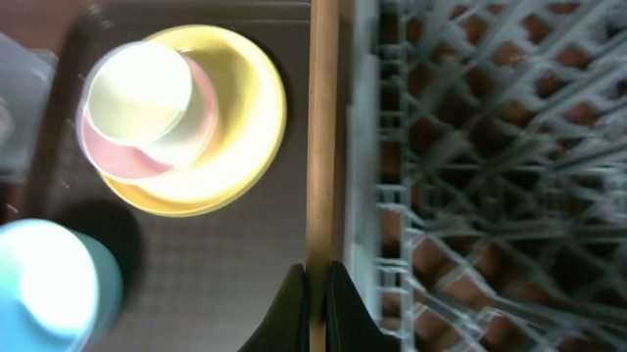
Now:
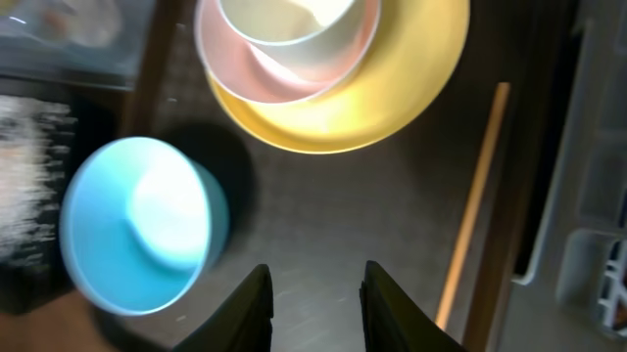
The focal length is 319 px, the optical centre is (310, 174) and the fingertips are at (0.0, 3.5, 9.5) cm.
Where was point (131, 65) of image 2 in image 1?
[23, 158]
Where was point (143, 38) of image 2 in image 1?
[33, 135]
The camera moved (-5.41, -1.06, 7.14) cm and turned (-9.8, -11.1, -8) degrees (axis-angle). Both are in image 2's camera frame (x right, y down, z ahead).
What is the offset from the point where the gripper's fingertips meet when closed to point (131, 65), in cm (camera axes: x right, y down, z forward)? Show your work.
Same point in image 1: (23, 158)
Lens distortion: small, but the shift is too small to rely on once the turn is undone
Depth by eye ≈ 26.8 cm
Right of the camera ≈ -15.2 cm
Down from the camera ≈ -9.3 cm
Offset = (right, down, depth) - fingertips = (-15.2, -9.3, 26.8) - (0.0, 3.5, 9.5) = (-15.2, -12.8, 17.3) cm
Between the fingers? no
